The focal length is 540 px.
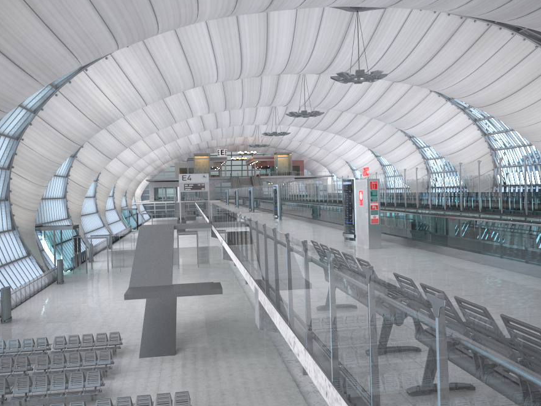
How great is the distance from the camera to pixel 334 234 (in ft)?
61.4

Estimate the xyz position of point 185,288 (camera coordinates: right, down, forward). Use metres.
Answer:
(-3.23, 3.29, 21.03)

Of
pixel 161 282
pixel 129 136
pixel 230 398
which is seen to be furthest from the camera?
pixel 129 136

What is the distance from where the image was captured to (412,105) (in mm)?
62010

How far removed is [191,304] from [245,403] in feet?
52.3

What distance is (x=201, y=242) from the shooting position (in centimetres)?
4834

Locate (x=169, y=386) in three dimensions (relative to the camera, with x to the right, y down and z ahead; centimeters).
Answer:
(-345, 624, 1884)

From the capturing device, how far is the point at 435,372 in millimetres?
2503

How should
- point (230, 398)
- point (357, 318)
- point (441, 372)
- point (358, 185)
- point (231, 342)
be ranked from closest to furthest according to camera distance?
point (441, 372)
point (357, 318)
point (358, 185)
point (230, 398)
point (231, 342)

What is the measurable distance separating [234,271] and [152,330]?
21.9 meters

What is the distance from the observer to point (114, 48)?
89.5ft

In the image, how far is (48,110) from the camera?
38.4m

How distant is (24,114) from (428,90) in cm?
4137

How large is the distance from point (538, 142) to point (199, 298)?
117 feet

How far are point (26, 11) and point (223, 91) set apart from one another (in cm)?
3777

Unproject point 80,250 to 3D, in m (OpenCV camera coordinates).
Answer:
(-16.08, 4.05, 46.84)

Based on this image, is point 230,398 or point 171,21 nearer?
point 230,398

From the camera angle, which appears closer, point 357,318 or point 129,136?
point 357,318

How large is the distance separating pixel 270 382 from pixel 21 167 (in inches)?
1147

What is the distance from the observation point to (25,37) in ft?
73.4

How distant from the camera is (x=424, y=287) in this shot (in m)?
3.70

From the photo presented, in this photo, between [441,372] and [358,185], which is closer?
[441,372]

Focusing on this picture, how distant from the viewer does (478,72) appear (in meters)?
44.5
